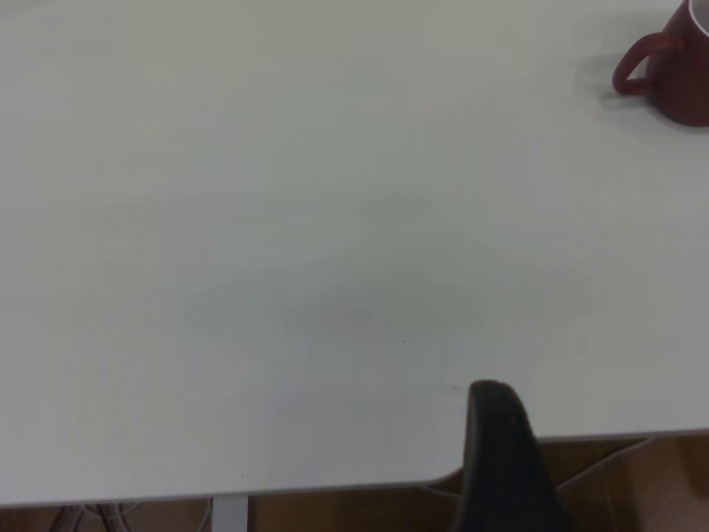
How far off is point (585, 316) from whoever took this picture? That's 396 mm.
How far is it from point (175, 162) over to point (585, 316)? I get 270 mm.
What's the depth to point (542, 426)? Point (542, 426) sits about 371 mm away.
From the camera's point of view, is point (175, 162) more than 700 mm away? No.
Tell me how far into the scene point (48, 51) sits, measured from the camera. About 471 mm.
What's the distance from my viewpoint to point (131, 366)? 379 mm or so.
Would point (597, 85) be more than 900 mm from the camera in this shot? No.
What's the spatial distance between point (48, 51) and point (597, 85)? Best guess: 377 mm.
